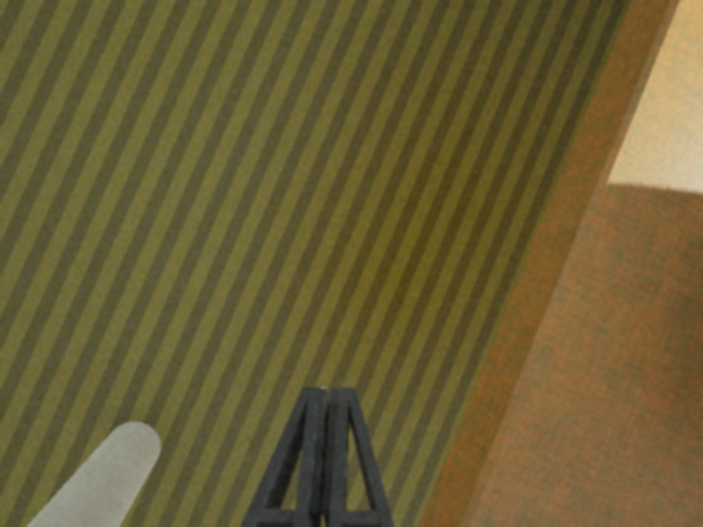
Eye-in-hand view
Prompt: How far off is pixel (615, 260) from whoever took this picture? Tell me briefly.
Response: Maybe 163 millimetres.

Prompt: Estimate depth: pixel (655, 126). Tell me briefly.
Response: Roughly 165 millimetres from the viewpoint.

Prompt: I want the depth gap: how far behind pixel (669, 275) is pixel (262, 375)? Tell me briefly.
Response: Looks like 709 millimetres.

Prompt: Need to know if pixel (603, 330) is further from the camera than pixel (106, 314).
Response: no

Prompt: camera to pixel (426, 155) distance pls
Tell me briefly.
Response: About 915 millimetres from the camera.

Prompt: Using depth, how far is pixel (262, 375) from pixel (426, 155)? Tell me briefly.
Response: 504 millimetres or so.

